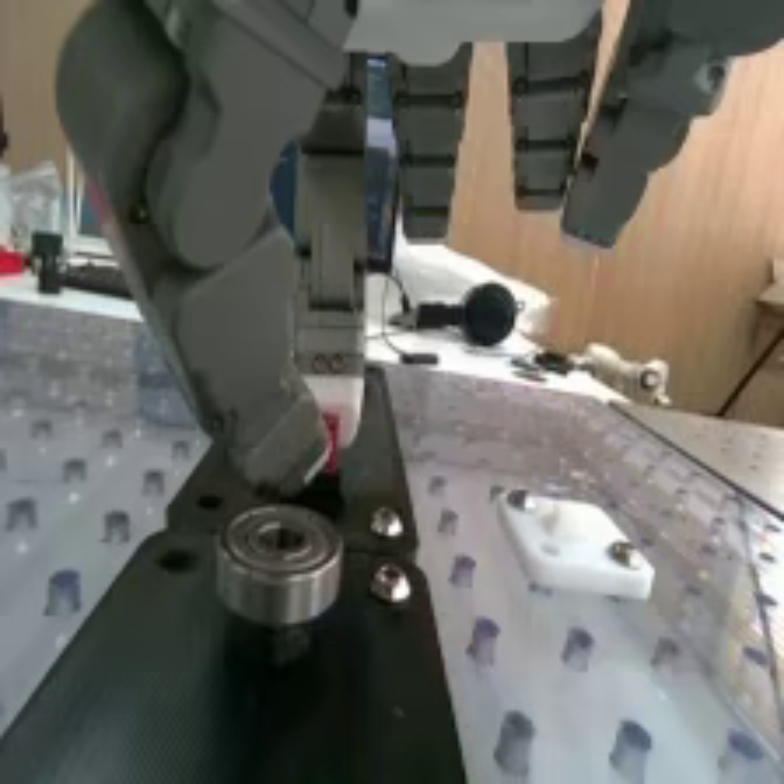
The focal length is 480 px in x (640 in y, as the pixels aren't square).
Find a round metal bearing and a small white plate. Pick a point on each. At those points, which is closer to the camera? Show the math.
Round metal bearing: pixel (281, 565), depth ~ 8.7 cm
Small white plate: pixel (568, 544), depth ~ 15.2 cm
Compare the depths: 8.7 < 15.2
Closer to the camera: round metal bearing
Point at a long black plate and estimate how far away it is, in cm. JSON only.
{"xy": [358, 708], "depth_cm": 8.2}
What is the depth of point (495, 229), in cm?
254.3
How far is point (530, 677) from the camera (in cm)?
10.9
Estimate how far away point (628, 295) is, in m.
2.713
